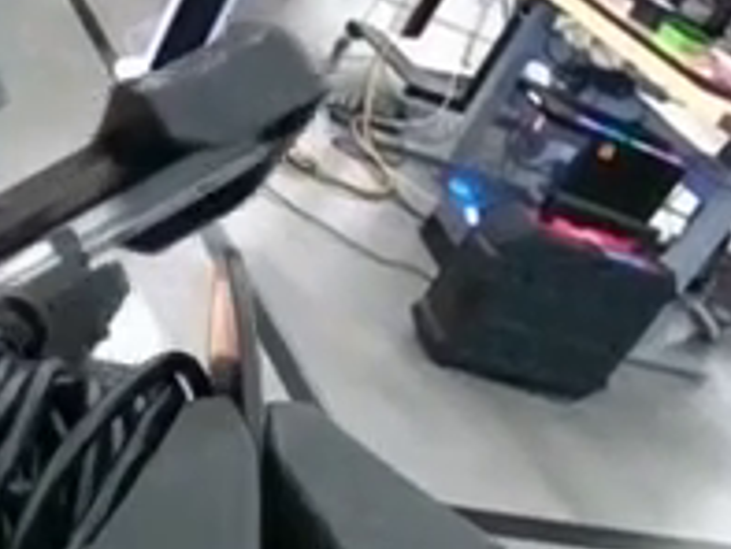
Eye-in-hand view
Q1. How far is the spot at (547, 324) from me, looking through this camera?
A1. 298.7 centimeters

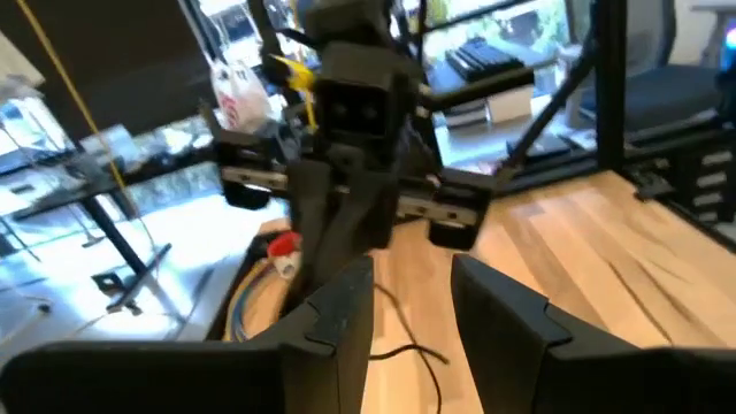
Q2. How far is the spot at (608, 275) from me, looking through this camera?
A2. 48.2 centimeters

